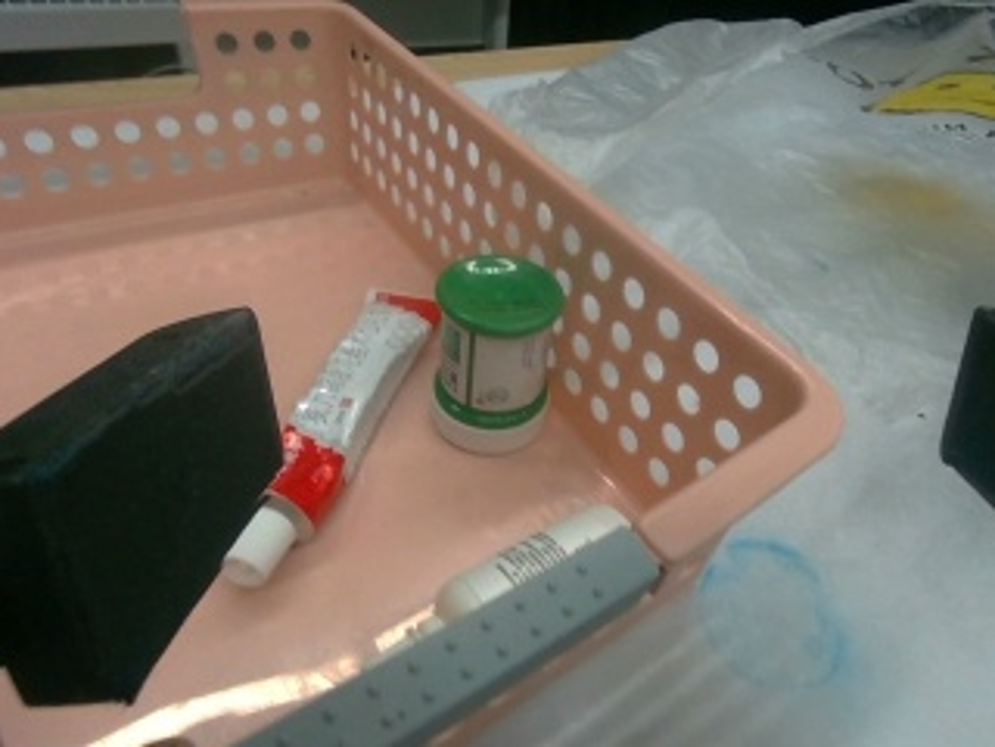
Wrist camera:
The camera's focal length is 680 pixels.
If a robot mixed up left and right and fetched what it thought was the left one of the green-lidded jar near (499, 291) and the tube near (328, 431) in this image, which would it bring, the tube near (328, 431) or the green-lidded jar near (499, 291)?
The green-lidded jar
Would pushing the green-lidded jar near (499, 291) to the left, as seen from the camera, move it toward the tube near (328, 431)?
Yes
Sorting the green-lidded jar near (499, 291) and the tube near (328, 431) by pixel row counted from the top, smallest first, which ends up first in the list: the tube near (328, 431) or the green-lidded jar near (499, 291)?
The green-lidded jar
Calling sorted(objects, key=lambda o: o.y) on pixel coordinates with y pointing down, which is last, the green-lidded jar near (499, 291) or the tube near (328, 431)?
The tube
